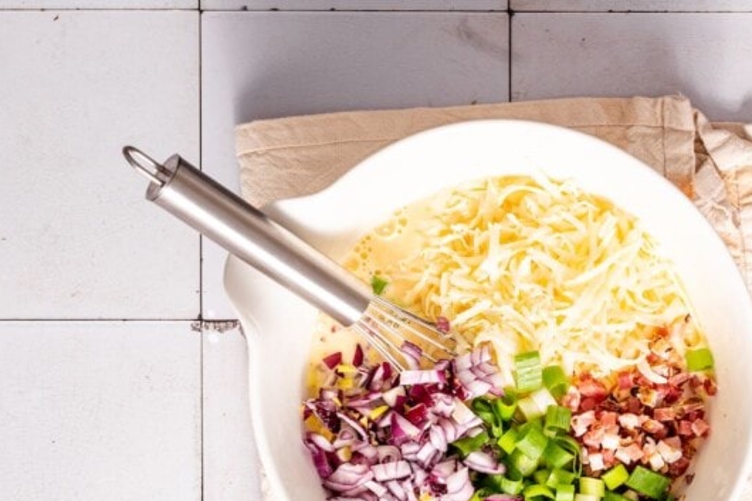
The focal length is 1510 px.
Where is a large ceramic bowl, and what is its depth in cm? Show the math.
Pixel: (420, 180)
Opposite edges: (229, 261), (744, 479)
Size in the image = sqrt((744 - 229)**2 + (479 - 261)**2) = 559 px
Actual size ~ 25.9 cm
Distance = focal length * actual size / size in the image = 1510 * 25.9 / 559 = 70.0 cm
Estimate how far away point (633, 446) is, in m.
0.71
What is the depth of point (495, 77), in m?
0.78
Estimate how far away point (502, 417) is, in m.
0.71
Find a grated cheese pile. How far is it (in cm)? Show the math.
Pixel: (529, 273)
Opposite edges: (362, 239), (688, 312)
Size in the image = sqrt((688 - 362)**2 + (312 - 239)**2) = 334 px
Actual size ~ 15.9 cm
Distance = focal length * actual size / size in the image = 1510 * 15.9 / 334 = 71.9 cm
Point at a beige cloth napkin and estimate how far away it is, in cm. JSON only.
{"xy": [742, 224], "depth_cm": 76.7}
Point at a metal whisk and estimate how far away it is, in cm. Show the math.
Pixel: (287, 260)
Opposite edges: (122, 149), (440, 359)
Size in the image = sqrt((440 - 122)**2 + (359 - 149)**2) = 381 px
Actual size ~ 16.3 cm
Distance = focal length * actual size / size in the image = 1510 * 16.3 / 381 = 64.6 cm
